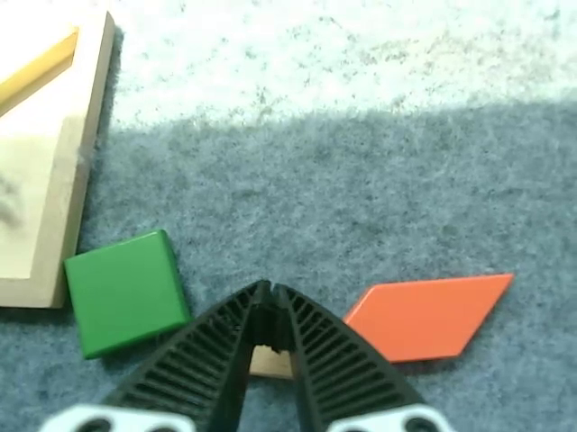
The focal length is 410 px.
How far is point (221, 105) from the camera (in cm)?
16.4
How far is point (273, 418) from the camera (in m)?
0.13
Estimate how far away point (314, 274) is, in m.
0.15
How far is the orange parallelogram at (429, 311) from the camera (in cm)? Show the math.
Real span: about 2.5 cm
Edges: (427, 280), (434, 359)
Apparent span = sqrt((434 - 427)^2 + (359 - 280)^2) = 79 px
Depth = focal length * real span / apparent span = 410 * 2.5 / 79 = 13.0 cm
